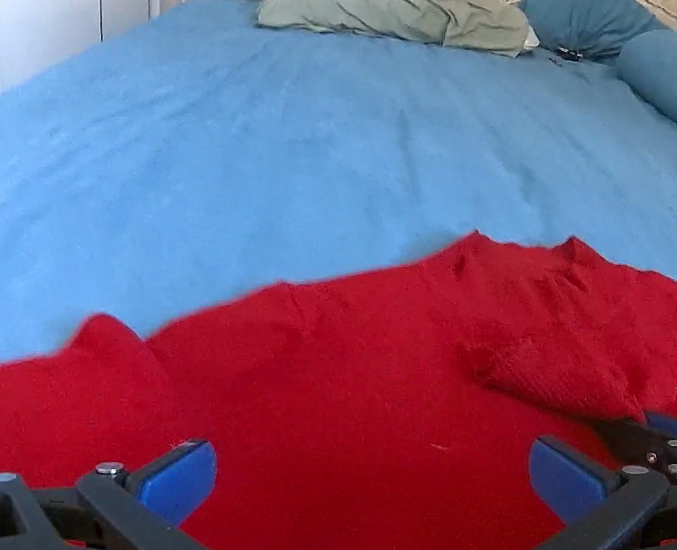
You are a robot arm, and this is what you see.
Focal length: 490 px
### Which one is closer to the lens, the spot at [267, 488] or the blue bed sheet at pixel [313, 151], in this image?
Measured from the camera, the closer of the spot at [267, 488] and the blue bed sheet at pixel [313, 151] is the spot at [267, 488].

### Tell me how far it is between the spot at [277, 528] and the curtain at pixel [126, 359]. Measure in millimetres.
I can't find the curtain in this picture.

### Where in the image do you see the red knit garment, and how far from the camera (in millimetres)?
[346, 375], 220 mm

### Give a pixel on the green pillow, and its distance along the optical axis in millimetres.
[391, 10], 989 mm

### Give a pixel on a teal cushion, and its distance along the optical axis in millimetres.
[575, 7], 1103 mm

